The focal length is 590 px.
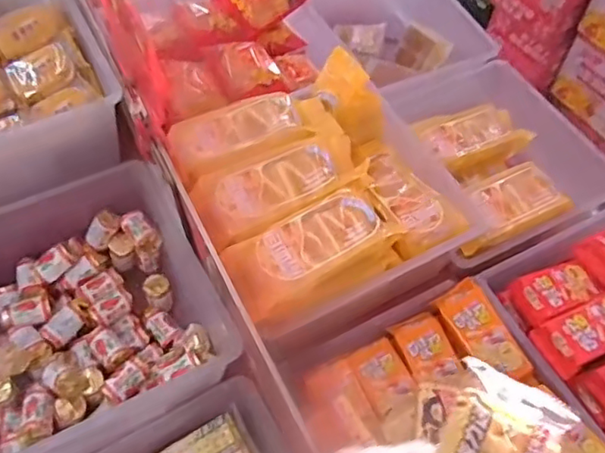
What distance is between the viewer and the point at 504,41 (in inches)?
74.28

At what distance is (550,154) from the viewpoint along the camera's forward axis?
36.34 inches

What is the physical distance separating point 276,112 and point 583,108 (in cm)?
145.8

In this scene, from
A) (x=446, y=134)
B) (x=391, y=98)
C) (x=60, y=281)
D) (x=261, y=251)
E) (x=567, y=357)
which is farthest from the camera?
(x=391, y=98)

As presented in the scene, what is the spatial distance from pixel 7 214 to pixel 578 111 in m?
1.702

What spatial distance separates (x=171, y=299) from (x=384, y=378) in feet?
0.936

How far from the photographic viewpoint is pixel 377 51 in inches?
41.60

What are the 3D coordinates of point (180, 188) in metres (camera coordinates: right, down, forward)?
(-0.121, -0.038, 0.590)

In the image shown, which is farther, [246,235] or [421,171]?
[421,171]

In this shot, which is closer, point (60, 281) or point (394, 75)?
point (60, 281)

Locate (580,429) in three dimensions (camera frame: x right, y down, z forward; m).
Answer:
(0.288, 0.211, 0.613)

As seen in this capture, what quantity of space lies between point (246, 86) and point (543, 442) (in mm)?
615

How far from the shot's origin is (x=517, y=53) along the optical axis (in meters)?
1.862

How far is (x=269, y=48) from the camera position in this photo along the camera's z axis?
0.904m

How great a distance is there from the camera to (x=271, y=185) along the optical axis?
0.644 m

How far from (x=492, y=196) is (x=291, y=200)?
0.290 meters

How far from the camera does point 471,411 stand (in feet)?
0.840

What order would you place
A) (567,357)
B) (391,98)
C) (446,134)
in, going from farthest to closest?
(391,98)
(446,134)
(567,357)

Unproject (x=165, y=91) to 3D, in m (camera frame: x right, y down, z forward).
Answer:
(-0.179, -0.177, 0.773)

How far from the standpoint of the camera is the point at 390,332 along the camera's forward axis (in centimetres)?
70.1

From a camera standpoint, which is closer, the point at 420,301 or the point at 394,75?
the point at 420,301

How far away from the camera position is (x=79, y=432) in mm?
632

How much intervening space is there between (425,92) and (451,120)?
17.1cm
